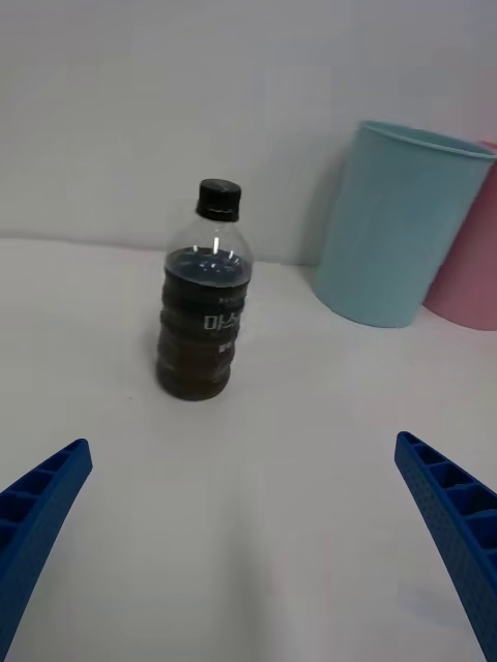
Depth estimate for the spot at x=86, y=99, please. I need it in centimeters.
~48.7 centimeters

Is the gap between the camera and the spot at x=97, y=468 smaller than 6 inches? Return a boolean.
false

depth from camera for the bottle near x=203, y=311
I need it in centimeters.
~30.5 centimeters

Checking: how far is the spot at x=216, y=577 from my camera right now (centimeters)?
~22.8 centimeters

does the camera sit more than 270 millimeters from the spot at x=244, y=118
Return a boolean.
true

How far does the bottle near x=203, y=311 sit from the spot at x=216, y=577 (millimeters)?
~173 millimeters

